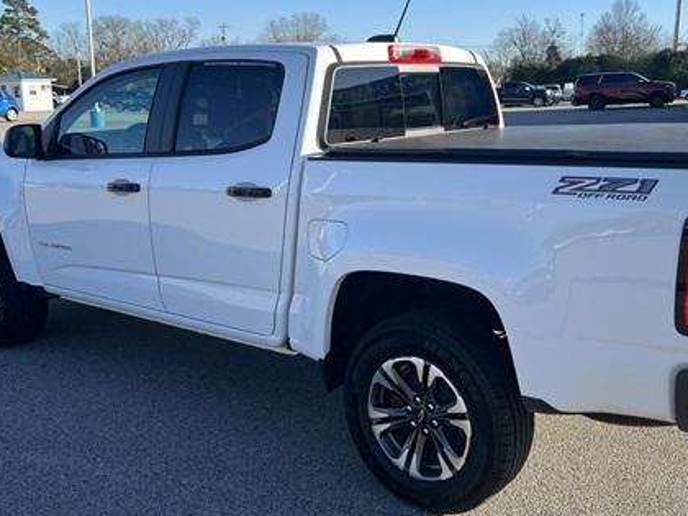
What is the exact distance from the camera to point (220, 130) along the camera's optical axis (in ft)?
12.8

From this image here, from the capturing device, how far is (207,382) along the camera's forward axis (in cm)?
474

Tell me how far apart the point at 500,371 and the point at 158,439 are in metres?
1.94

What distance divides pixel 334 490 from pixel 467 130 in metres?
2.23

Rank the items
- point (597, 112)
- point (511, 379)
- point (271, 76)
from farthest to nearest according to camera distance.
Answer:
point (597, 112) → point (271, 76) → point (511, 379)

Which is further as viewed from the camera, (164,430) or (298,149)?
(164,430)

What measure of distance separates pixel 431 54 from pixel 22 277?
9.81 ft

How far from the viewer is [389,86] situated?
13.0ft

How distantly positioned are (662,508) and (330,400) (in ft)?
6.26

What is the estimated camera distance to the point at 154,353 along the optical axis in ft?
17.4

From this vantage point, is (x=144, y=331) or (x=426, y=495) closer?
(x=426, y=495)

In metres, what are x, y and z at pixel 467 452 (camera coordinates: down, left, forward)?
(0.78, -0.50, 3.07)

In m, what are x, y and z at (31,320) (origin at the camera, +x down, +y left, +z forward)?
(0.42, 2.10, 5.45)

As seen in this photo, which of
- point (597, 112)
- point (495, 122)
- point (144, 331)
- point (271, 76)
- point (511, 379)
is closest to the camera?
point (511, 379)

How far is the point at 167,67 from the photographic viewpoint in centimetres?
414

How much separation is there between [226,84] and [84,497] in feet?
6.67

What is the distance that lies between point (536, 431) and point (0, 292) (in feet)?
11.8

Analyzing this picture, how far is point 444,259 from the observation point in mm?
2887

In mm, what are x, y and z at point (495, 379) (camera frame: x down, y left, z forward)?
(463, -581, 2920)

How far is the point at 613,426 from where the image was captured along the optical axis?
3.89 meters

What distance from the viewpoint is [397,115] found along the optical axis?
159 inches

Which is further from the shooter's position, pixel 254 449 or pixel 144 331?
pixel 144 331

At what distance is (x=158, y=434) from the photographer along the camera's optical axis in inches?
161
